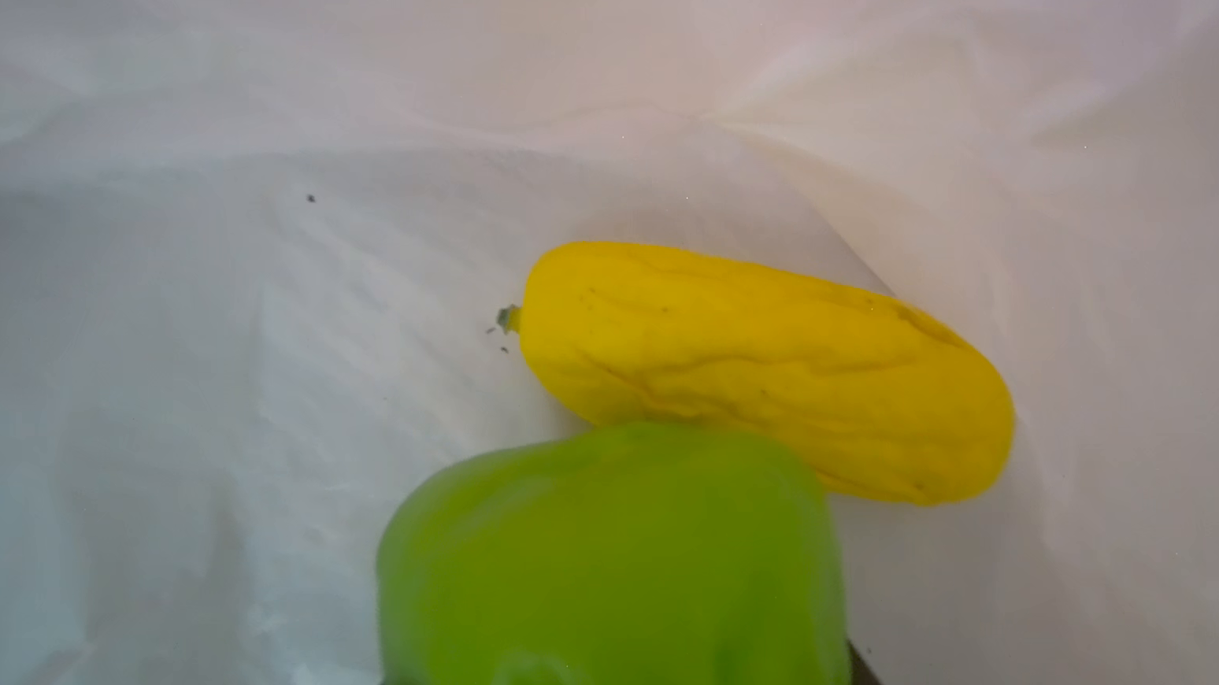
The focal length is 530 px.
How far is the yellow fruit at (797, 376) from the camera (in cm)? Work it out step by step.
Real size ≈ 12.2 cm
Edge pixels: (525, 300), (1013, 436)
Size in pixels = √((1013 - 525)² + (436 - 300)²) = 507 px
Distance = focal length × real size / size in pixels = 530 × 12.2 / 507 = 12.8 cm
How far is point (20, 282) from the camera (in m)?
0.137
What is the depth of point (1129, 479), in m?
0.162
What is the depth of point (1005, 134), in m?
0.197
